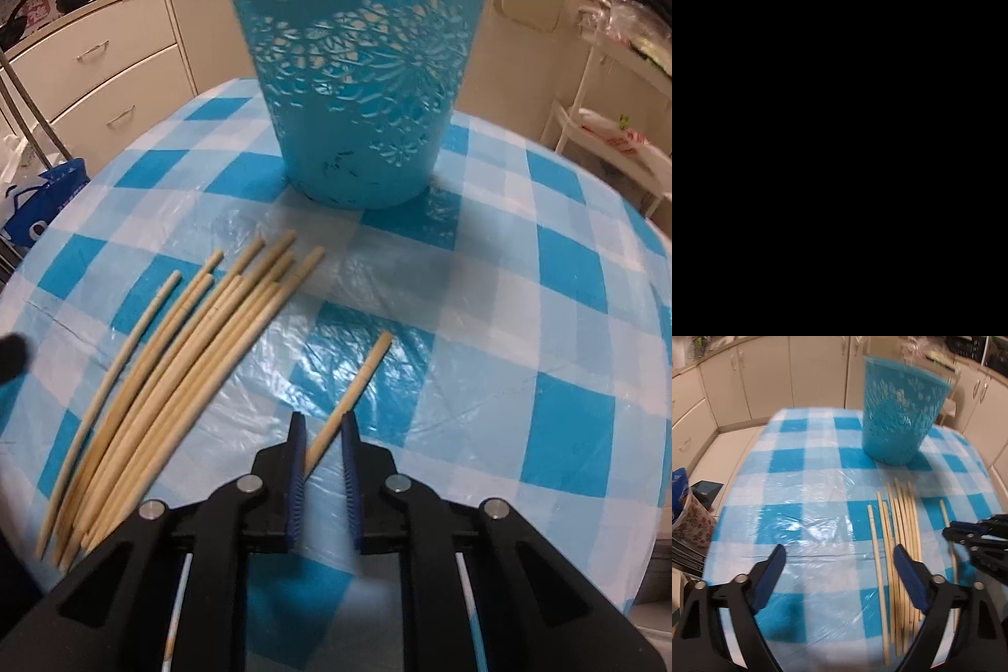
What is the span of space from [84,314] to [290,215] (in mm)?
147

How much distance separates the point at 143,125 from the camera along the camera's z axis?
918mm

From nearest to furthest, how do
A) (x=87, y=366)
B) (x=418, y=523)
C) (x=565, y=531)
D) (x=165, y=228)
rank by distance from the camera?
(x=418, y=523) → (x=565, y=531) → (x=87, y=366) → (x=165, y=228)

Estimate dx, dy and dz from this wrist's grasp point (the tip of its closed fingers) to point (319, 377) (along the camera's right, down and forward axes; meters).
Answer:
(-0.004, -0.022, 0.011)

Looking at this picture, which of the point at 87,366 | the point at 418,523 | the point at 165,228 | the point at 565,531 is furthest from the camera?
the point at 165,228

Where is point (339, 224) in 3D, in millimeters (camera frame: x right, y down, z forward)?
(2, -65, 179)

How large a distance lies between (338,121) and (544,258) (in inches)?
5.77

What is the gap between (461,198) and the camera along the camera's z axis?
7.46 inches

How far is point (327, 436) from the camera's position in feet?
0.413

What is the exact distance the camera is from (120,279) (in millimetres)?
166

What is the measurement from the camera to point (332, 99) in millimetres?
114

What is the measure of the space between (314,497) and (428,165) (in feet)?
0.613

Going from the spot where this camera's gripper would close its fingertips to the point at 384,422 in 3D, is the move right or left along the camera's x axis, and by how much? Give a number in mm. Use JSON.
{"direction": "right", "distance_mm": 24}

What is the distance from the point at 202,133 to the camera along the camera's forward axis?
239 mm

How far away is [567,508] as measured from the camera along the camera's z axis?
102 mm

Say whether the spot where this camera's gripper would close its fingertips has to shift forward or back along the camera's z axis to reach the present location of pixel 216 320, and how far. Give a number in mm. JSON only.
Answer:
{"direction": "forward", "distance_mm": 20}

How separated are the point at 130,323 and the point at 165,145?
0.205m

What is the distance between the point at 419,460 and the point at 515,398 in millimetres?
55

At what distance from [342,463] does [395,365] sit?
0.161 ft

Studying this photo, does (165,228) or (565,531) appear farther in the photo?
(165,228)

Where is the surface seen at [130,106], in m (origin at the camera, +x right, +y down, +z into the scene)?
(-0.790, -0.914, 0.798)

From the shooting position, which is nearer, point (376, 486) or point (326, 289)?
point (376, 486)

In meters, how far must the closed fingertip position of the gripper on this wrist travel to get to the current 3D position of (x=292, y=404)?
0.020

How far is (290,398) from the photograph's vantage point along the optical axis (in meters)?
0.134

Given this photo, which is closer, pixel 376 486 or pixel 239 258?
pixel 376 486

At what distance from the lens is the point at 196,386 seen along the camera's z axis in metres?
0.134

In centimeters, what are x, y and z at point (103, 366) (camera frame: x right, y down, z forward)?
(-12.8, 1.6, 14.0)
